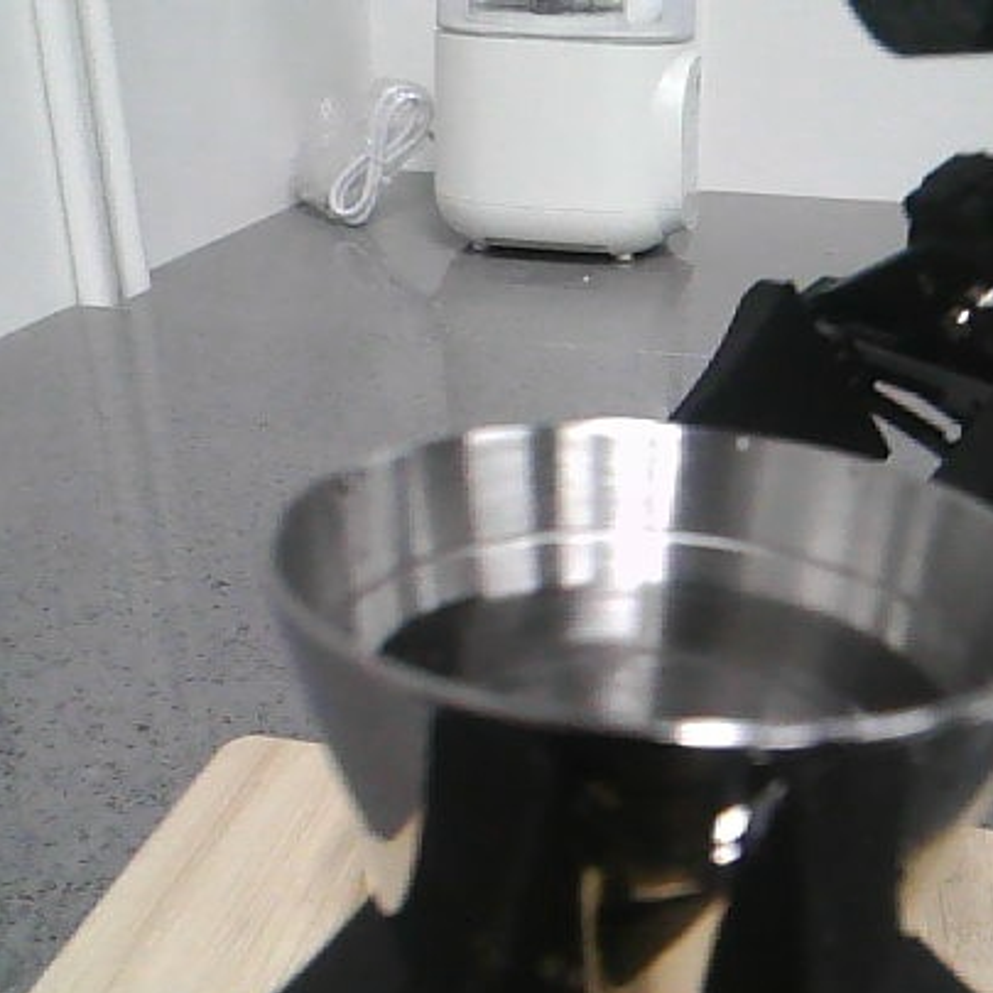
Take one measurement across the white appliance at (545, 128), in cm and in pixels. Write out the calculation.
Actual size: about 19.6 cm
Opposite edges: (437, 128), (695, 128)
Size in pixels = 695 - 437 = 258 px
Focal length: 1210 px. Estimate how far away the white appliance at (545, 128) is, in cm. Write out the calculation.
Distance from the camera = focal length * actual size / size in pixels = 1210 * 19.6 / 258 = 91.9 cm
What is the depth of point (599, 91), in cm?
88.2
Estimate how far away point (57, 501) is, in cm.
51.4
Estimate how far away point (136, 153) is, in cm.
83.1
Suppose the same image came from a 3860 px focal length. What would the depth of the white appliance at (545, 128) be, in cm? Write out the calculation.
Distance from the camera = focal length * actual size / size in pixels = 3860 * 19.6 / 258 = 293.2 cm
